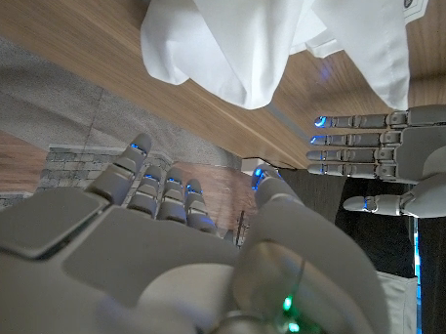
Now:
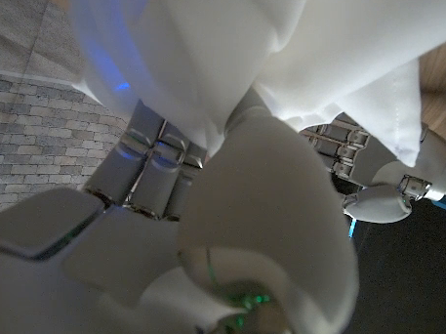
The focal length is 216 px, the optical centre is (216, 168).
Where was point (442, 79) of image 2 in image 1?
[439, 65]
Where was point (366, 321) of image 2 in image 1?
out of view
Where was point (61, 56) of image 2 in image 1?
[111, 128]
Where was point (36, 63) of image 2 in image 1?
[94, 137]
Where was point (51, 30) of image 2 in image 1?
[104, 111]
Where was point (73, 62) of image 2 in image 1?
[120, 132]
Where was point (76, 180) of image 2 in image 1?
hidden
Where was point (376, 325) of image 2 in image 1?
out of view
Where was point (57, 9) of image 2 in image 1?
[108, 95]
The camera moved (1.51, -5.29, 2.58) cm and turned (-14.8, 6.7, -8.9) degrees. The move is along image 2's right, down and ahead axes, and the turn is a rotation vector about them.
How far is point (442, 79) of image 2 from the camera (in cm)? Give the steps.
Same point in image 1: (439, 65)
Lens distortion: small, but non-square pixels can throw off triangulation
Depth ≈ 23.1 cm
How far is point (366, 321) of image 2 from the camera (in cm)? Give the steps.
Same point in image 1: out of view, so can't triangulate
Depth ≈ 136.4 cm
